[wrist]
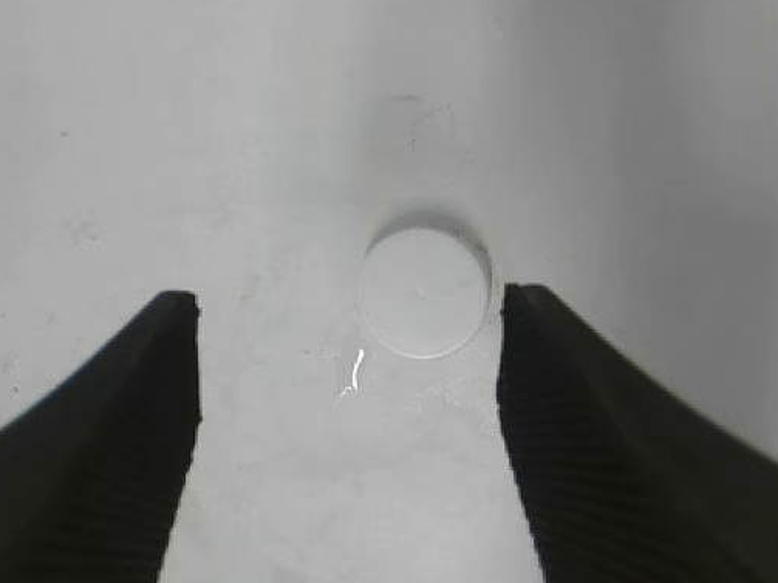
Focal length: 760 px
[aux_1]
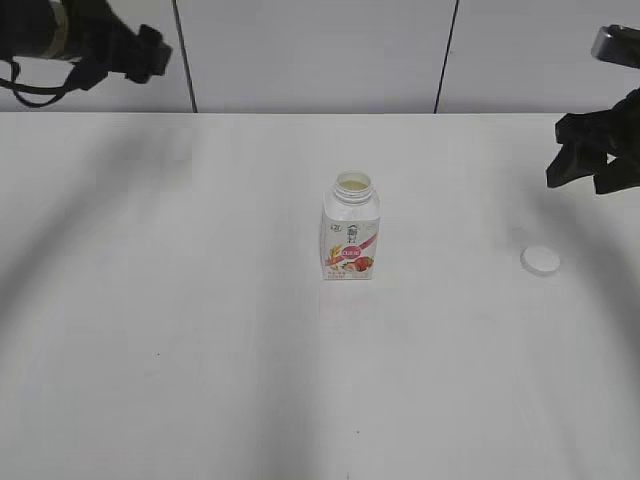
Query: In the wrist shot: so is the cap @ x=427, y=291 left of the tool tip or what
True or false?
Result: False.
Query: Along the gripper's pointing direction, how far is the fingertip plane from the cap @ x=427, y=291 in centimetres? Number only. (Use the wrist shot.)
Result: 9
